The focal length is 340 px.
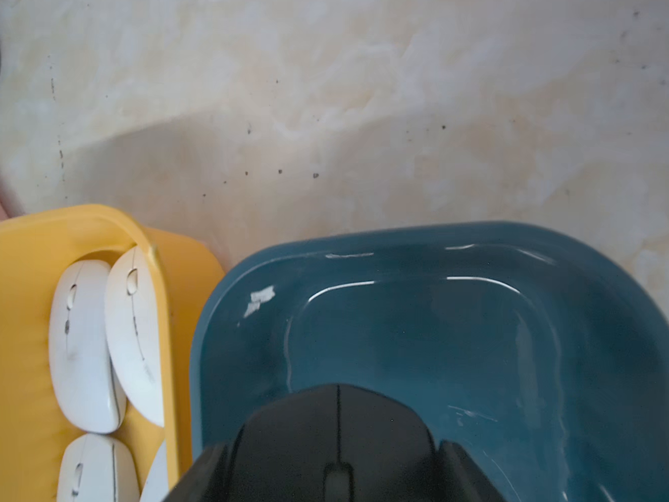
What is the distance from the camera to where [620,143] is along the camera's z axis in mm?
145

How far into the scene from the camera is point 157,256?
0.487 feet

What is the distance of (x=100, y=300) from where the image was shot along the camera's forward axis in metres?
0.209

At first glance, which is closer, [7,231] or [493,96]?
[493,96]

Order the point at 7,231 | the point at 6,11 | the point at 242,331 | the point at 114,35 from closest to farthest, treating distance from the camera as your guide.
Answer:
the point at 242,331 < the point at 7,231 < the point at 114,35 < the point at 6,11

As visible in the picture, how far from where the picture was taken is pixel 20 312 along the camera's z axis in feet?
0.676

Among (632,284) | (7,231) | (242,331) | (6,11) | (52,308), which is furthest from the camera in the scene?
(6,11)

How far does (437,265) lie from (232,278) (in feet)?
0.307

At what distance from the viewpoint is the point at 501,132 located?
6.30 inches

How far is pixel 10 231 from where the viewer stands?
18.4 centimetres

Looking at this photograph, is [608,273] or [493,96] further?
[493,96]

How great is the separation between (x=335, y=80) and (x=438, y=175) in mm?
76

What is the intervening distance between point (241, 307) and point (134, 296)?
0.279 ft

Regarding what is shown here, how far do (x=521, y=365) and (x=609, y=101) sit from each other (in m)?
0.114

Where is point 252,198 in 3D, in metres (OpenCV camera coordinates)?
(-0.049, -0.029, 0.205)

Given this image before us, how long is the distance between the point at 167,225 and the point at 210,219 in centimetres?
3.5

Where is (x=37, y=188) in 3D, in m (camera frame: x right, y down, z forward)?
(-0.235, -0.046, 0.270)

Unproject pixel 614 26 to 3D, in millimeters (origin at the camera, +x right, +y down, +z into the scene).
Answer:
(120, -89, 146)

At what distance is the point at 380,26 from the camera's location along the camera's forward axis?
0.180m

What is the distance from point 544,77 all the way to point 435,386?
0.143 metres

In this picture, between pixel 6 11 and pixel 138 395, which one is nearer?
pixel 138 395

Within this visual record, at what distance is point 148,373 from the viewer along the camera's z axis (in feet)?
0.606

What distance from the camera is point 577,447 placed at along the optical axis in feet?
0.472
